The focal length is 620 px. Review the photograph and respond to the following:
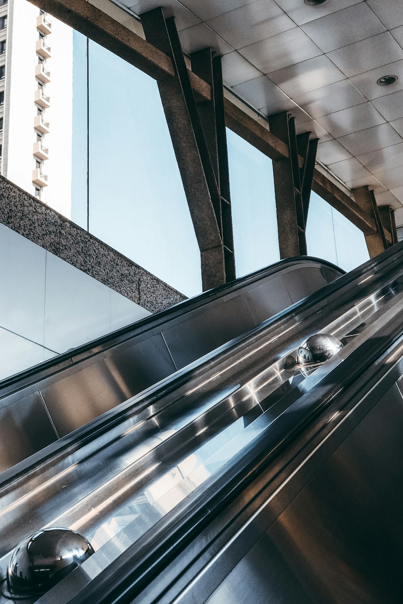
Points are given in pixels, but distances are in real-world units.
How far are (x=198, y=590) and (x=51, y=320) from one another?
16.6 feet

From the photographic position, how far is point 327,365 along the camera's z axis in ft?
8.92

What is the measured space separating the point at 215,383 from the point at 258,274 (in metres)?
3.65

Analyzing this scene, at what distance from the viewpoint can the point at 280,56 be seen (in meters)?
10.6

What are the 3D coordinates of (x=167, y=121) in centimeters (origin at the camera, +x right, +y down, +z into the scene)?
(-52, -276, 952)

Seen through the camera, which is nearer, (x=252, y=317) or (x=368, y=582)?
(x=368, y=582)

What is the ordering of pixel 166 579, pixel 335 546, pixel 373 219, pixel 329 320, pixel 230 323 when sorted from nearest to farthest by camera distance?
pixel 166 579, pixel 335 546, pixel 329 320, pixel 230 323, pixel 373 219

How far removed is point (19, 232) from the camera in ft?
19.5

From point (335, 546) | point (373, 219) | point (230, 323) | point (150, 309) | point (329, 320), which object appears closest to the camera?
point (335, 546)

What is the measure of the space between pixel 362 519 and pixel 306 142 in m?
12.4

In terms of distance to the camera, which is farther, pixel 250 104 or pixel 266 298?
pixel 250 104

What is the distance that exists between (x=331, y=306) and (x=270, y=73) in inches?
295

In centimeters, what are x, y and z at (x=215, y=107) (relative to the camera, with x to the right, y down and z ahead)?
(23, -328, 1053)

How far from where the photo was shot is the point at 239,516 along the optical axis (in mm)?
1502

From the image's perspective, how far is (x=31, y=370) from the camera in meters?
4.16

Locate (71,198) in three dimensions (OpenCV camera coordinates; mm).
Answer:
(-1783, -1418, 8570)

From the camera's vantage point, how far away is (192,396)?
146 inches

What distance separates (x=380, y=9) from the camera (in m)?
9.52

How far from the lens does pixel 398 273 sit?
512 centimetres

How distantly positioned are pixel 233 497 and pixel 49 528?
58 cm

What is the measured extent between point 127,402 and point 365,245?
17.8 metres

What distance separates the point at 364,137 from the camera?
45.2 feet
